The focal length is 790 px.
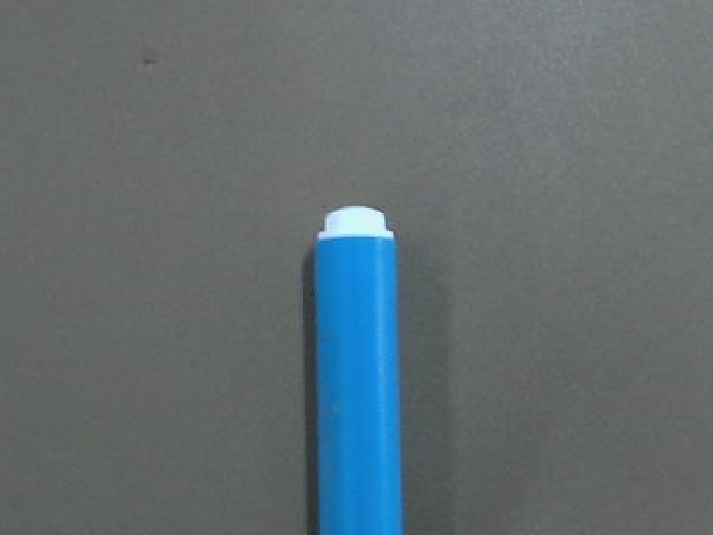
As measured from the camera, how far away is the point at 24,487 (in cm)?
15.6

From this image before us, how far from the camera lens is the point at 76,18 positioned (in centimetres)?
16.5

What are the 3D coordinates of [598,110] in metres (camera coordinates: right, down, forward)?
(0.051, -0.033, 0.171)

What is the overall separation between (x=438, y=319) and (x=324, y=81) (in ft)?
0.18

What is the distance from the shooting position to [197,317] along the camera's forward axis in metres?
0.16

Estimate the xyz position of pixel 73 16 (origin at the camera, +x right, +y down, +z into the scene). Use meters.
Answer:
(-0.061, -0.054, 0.165)

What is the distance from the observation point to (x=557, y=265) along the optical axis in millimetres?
167

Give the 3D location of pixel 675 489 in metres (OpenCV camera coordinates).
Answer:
(0.063, 0.044, 0.166)

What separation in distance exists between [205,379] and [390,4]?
0.09 metres

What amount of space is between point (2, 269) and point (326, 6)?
8.8 cm

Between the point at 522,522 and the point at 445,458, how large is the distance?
1.9cm

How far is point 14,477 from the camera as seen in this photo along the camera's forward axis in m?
0.16

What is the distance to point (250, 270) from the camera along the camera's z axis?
16.3 cm

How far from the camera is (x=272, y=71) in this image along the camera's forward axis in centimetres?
16.7

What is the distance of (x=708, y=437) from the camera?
16.7cm

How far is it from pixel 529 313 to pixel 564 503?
0.04 m

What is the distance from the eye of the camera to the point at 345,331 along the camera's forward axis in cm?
14.7

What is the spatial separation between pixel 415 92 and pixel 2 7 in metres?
0.09
